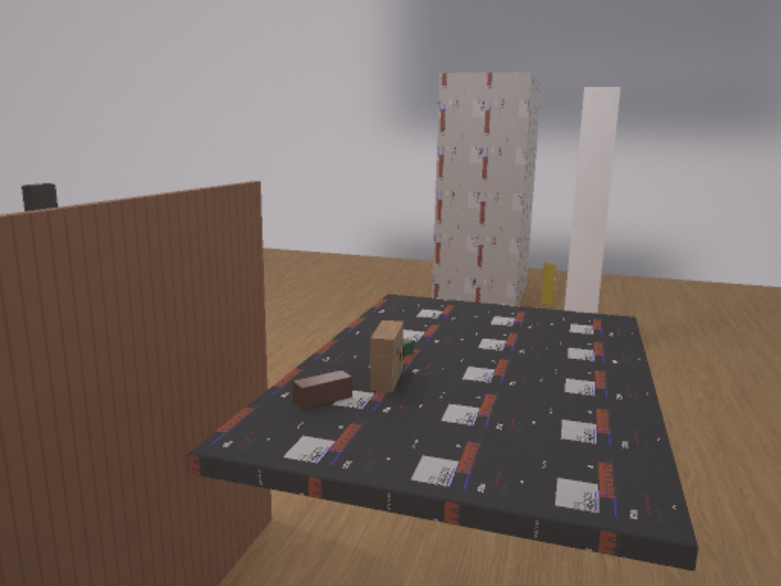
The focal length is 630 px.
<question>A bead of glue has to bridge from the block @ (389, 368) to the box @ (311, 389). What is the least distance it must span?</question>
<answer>3.7 cm</answer>
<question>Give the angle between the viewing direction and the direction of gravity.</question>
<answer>76 deg</answer>
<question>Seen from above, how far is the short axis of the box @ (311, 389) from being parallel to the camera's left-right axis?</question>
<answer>56 deg</answer>
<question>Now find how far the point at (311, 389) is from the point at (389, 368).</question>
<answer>12.7 cm</answer>
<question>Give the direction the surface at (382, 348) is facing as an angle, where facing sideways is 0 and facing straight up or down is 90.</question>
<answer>0 deg</answer>
